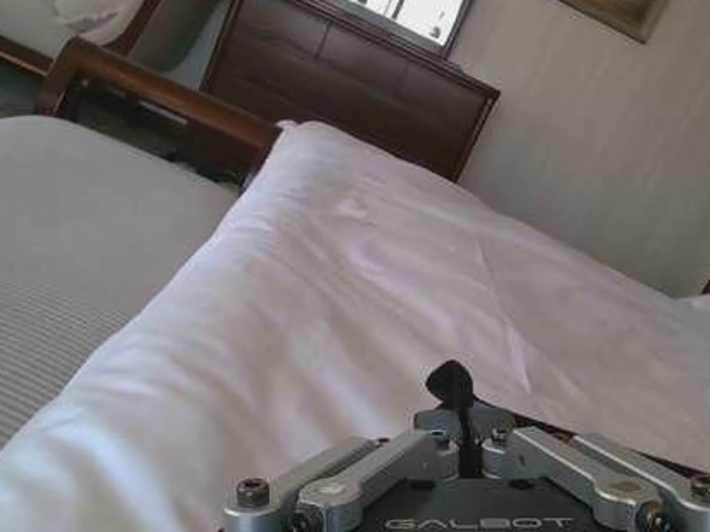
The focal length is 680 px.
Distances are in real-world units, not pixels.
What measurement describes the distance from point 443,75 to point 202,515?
271.8cm

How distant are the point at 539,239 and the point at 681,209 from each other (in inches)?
99.40

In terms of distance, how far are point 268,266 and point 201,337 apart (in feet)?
0.561

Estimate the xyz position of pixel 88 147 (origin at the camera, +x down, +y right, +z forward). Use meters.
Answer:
(-0.214, -0.478, 1.279)

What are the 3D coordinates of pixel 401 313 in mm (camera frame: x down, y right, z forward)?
(46, 46, 662)

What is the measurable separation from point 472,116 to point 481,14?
653mm

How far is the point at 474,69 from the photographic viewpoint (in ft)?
10.731

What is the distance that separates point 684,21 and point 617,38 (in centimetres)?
33.7

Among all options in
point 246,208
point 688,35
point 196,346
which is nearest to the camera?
point 196,346

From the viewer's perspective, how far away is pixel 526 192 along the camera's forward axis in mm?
3431

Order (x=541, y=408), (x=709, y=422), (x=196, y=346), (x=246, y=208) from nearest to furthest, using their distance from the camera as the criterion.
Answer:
(x=196, y=346) → (x=541, y=408) → (x=709, y=422) → (x=246, y=208)

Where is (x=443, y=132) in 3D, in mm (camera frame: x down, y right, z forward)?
(-574, 381, 2899)

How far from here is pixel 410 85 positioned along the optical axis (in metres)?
2.848

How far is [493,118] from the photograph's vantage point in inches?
131.19

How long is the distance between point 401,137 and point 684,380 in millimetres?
2218

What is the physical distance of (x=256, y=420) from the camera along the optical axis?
39.4 centimetres

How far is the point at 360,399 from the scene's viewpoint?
1.502 ft

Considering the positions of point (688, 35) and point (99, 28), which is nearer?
point (99, 28)

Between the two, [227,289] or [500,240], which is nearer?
[227,289]

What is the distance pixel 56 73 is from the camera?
1.417 metres

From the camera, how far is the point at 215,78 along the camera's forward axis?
113.24 inches

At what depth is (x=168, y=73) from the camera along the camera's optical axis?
129.87 inches

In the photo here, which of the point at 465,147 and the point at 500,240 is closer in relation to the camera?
the point at 500,240
